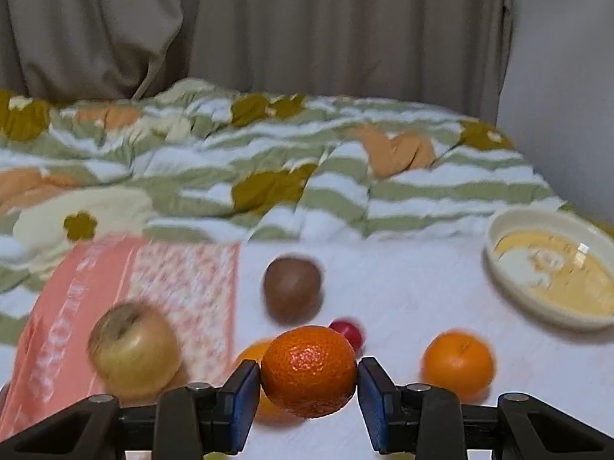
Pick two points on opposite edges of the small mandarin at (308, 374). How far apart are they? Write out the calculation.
Real size ~ 3.2 cm
Opposite edges: (308, 325), (308, 418)
Apparent size = 418 - 325 = 93 px
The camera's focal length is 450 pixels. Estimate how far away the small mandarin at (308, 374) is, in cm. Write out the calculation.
Depth = focal length * real size / apparent size = 450 * 3.2 / 93 = 15.5 cm
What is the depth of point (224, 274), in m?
0.434
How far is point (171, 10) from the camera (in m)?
1.123
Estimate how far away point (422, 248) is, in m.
0.482
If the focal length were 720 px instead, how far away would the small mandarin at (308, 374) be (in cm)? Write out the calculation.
Depth = focal length * real size / apparent size = 720 * 3.2 / 93 = 24.8 cm
